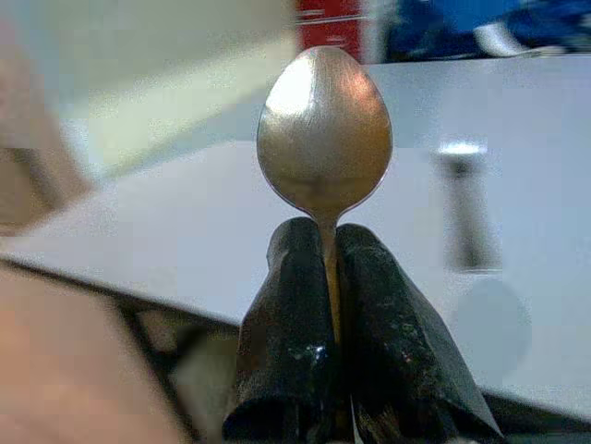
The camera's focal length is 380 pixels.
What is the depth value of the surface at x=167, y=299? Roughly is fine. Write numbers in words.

Two hundred seventy-one millimetres.

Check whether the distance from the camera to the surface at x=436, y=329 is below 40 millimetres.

No.

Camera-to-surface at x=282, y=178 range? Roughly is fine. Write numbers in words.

One hundred thirteen millimetres.

